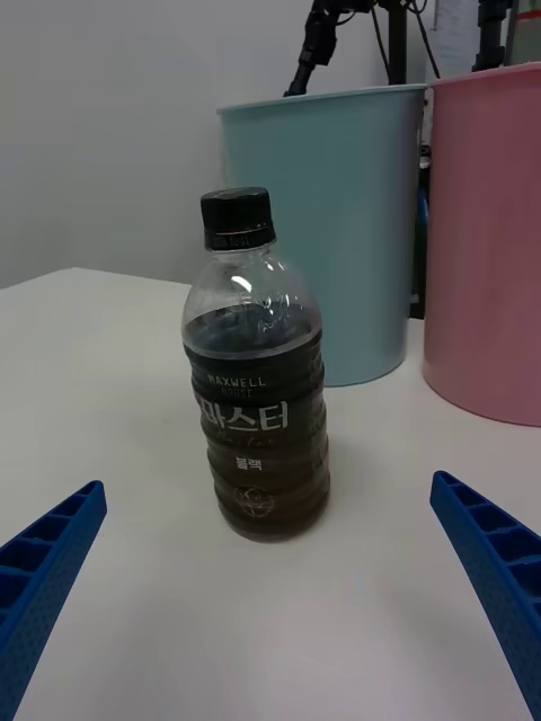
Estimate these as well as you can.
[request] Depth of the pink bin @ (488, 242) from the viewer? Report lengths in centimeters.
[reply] ~27.3 centimeters
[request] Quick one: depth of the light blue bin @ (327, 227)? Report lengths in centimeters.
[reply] ~31.7 centimeters
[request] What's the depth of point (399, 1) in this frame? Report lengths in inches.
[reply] ~28.7 inches
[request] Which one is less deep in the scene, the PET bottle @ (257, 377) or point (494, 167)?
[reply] the PET bottle @ (257, 377)
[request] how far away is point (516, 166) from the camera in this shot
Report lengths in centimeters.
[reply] ~24.4 centimeters
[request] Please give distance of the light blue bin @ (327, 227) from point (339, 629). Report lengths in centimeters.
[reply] ~24.9 centimeters
